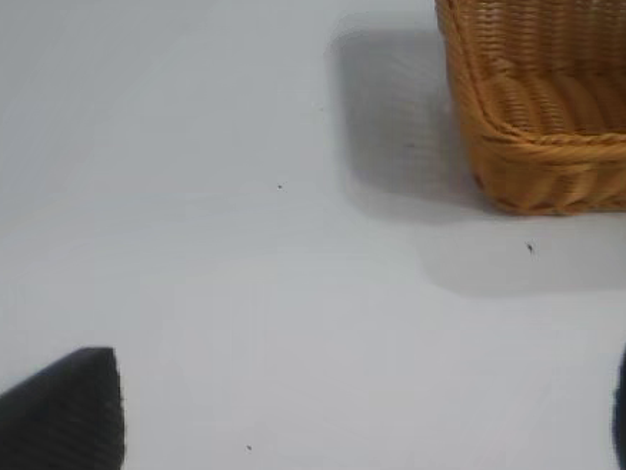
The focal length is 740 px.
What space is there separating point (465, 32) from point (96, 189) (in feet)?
0.838

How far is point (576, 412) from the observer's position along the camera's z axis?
1.267 ft

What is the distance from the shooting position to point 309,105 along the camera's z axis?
1.783 ft

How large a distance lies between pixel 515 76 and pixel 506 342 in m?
0.229

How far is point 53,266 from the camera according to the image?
17.73 inches

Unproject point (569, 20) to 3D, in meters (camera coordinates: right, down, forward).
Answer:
(0.187, -0.156, 0.528)

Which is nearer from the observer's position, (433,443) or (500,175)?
(433,443)

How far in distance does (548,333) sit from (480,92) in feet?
0.476

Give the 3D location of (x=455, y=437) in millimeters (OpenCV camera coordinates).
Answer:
(74, 105, 378)

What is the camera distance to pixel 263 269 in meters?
0.446

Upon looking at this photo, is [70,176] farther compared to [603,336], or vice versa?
[70,176]

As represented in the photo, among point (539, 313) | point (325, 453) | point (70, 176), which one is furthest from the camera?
point (70, 176)

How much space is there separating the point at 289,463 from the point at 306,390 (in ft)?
0.133

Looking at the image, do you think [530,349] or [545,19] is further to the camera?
[545,19]

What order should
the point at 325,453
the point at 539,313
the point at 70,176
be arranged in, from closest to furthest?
1. the point at 325,453
2. the point at 539,313
3. the point at 70,176

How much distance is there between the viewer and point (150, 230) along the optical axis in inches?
18.32

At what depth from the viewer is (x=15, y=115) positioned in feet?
1.749

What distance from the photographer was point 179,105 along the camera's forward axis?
0.541 m

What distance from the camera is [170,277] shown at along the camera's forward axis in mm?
443

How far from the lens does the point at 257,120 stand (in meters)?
0.531

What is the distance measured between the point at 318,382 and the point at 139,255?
5.39 inches

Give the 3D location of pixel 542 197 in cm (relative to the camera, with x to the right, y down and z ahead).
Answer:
(14.0, -2.3, 44.2)

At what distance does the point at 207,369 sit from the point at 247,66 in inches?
10.23
